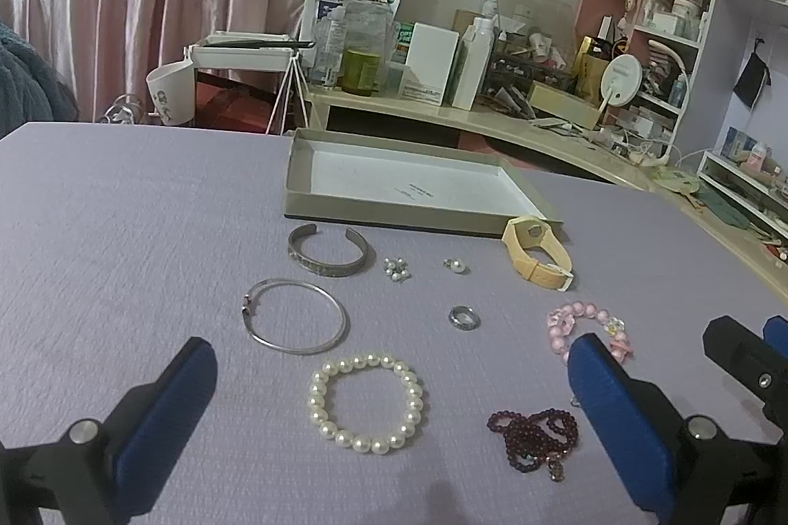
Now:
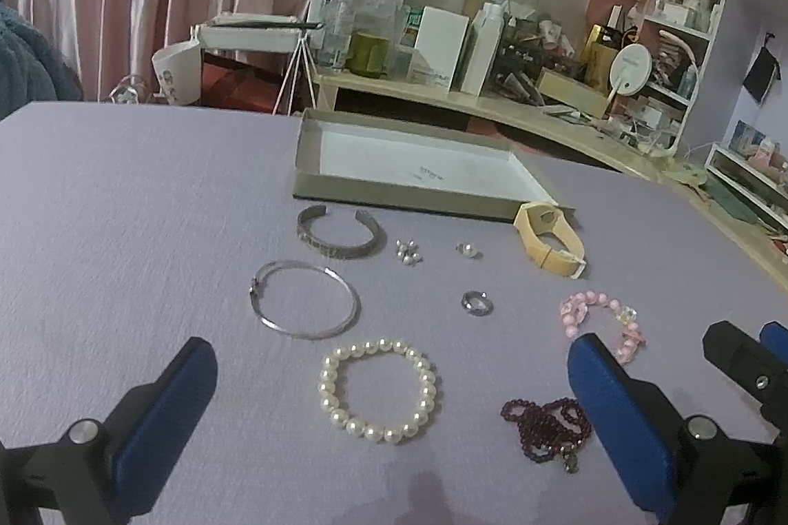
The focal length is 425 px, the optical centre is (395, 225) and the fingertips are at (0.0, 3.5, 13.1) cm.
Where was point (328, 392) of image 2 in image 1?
[318, 405]
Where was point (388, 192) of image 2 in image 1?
[377, 210]
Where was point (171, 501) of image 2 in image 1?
[169, 498]
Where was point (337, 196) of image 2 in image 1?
[327, 215]
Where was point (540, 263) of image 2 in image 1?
[527, 277]
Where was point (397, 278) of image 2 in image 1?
[386, 294]
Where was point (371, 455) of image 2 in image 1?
[359, 465]
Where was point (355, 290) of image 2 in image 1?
[344, 307]
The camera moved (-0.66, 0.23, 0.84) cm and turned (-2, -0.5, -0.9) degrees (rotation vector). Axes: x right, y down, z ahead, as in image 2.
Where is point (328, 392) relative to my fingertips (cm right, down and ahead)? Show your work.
Same point in image 1: (318, 405)
Lens distortion: small
Corrected for the turn = (318, 405) rotated by (2, 0.5, 0.9) degrees = (320, 386)
Shift in x = 320 - 328 = -8 px, too small to triangulate
Estimated depth ~ 20.9 cm
Right of the camera ~ -3.5 cm
Down from the camera ~ 8.8 cm
Offset = (right, down, depth) - fingertips = (-3.5, 8.8, 20.9) - (0.0, 3.5, 13.1) = (-3.5, 5.3, 7.8) cm
Is that point where the fingertips would close? no
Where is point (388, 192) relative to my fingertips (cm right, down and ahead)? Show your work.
Same point in image 1: (377, 210)
Lens distortion: small
Corrected for the turn = (377, 210) rotated by (2, 0.5, 0.9) degrees = (381, 195)
Shift in x = 381 - 388 = -7 px, too small to triangulate
Estimated depth ~ 38.7 cm
Right of the camera = (x - centre x) * depth / focal length = (388 - 395) * 38.7 / 425 = -0.6 cm
Down from the camera = (y - centre y) * depth / focal length = (192 - 225) * 38.7 / 425 = -3.0 cm
Offset = (right, down, depth) - fingertips = (-0.6, -3.0, 38.7) - (0.0, 3.5, 13.1) = (-0.6, -6.5, 25.6) cm
Is that point where the fingertips would close? no
